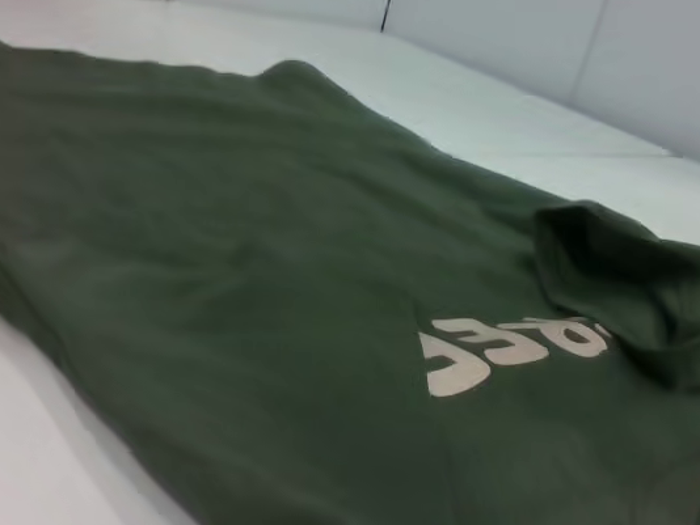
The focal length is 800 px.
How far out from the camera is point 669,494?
307 millimetres

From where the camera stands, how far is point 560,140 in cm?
90.1

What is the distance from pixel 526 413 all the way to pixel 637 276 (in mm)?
177

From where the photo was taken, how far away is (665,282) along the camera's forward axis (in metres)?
0.46

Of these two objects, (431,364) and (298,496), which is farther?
(431,364)

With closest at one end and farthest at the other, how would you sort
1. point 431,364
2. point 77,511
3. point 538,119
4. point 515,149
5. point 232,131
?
point 77,511 < point 431,364 < point 232,131 < point 515,149 < point 538,119

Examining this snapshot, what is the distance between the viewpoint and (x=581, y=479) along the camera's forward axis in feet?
0.99

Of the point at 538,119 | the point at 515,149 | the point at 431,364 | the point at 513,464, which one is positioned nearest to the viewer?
the point at 513,464

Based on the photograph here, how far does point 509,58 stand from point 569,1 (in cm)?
12.1

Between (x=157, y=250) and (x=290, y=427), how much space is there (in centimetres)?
14.7

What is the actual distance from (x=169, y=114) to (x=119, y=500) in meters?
0.43

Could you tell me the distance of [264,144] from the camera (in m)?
0.60

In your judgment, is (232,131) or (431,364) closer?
(431,364)

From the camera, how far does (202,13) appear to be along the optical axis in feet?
3.62

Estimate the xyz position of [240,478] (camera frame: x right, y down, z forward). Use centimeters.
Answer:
(-3.4, 6.6, 24.6)

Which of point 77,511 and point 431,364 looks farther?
point 431,364

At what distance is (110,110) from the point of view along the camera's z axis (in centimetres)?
59.1

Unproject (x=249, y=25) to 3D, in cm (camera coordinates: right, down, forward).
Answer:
(-14.0, -33.1, 110.8)

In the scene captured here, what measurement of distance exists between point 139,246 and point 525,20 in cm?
92.9

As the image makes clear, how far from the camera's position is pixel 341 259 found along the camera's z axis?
43.7 centimetres

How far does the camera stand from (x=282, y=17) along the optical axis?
1.25m

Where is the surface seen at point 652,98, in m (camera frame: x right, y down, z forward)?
(0.391, -0.213, 1.043)

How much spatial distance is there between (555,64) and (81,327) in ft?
3.21
